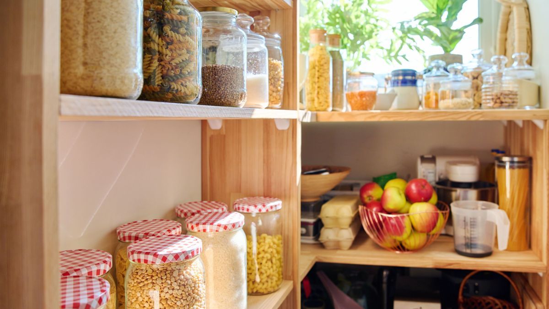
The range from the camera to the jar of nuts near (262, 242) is 57.0 inches.
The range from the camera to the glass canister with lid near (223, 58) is 47.6 inches.
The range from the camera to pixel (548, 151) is 64.1 inches.
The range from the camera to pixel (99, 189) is 49.8 inches.
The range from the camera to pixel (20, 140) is 33.8 inches.
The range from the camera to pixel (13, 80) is 33.8 inches.
